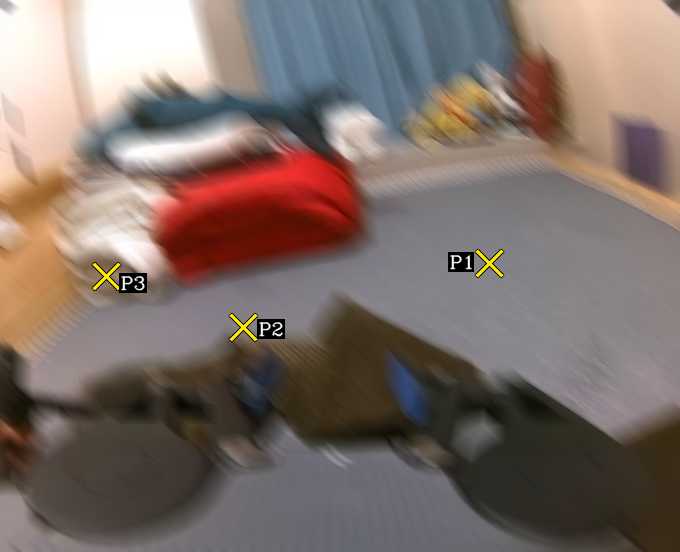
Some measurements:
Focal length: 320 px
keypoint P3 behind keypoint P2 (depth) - 34.5 cm
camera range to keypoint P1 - 58.1 cm
